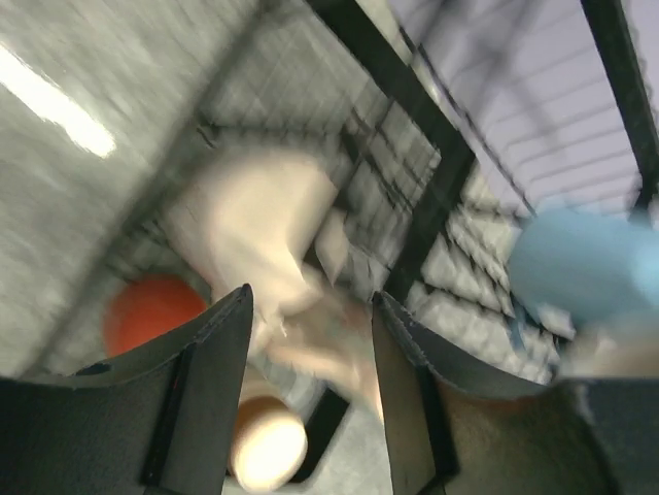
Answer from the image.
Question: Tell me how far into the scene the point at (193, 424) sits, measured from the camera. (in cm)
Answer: approximately 9 cm

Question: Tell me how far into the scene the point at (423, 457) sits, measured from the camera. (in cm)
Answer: approximately 7 cm

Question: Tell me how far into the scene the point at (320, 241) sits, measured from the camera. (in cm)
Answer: approximately 27 cm

